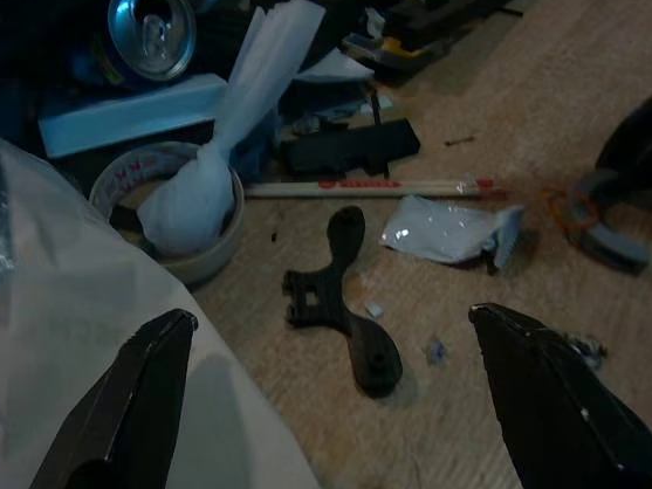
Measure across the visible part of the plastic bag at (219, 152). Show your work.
Physical size ≈ 14.9 cm
Edge pixels: (160, 252), (309, 3)
Size in the image = √((309 - 160)² + (252 - 3)²) = 290 px
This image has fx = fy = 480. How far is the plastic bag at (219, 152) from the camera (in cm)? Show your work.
Depth = focal length × physical size / size in the image = 480 × 14.9 / 290 = 24.7 cm
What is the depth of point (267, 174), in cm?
30.5
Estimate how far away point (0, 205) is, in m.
0.24
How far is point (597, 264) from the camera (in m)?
0.24
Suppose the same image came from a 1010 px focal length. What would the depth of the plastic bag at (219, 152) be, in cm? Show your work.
Depth = focal length × physical size / size in the image = 1010 × 14.9 / 290 = 51.9 cm
